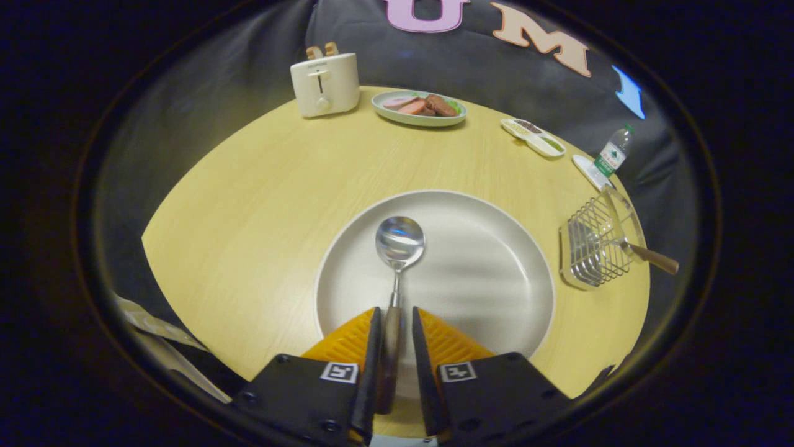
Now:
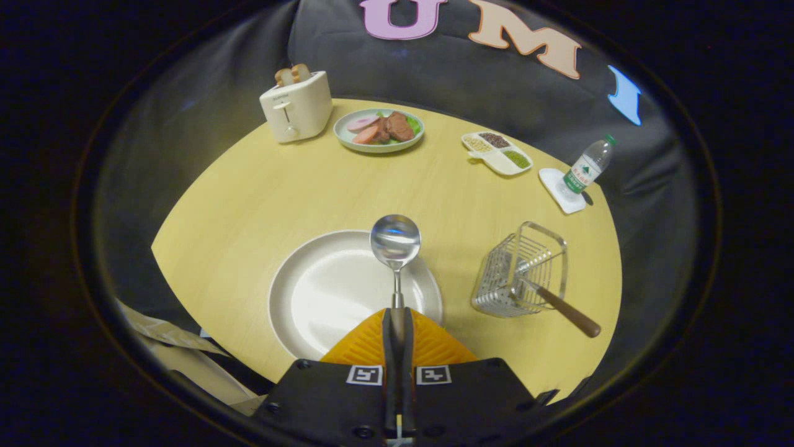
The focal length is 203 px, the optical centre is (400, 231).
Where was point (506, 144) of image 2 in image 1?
[539, 131]
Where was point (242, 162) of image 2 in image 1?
[258, 140]
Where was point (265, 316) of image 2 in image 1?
[299, 321]
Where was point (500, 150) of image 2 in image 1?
[537, 135]
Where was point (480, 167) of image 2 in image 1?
[524, 148]
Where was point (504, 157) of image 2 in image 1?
[543, 141]
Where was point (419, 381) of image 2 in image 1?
on the gripper
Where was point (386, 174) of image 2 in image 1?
[440, 146]
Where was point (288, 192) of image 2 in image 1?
[324, 161]
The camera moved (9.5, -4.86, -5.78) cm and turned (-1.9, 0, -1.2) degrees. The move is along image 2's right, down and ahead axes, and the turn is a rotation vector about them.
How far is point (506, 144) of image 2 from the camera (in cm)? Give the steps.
Same point in image 1: (539, 131)
Lens distortion: too large to triangulate
Depth ≈ 41.9 cm
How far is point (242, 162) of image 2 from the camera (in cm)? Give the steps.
Same point in image 1: (258, 140)
Lens distortion: too large to triangulate
Depth ≈ 37.8 cm
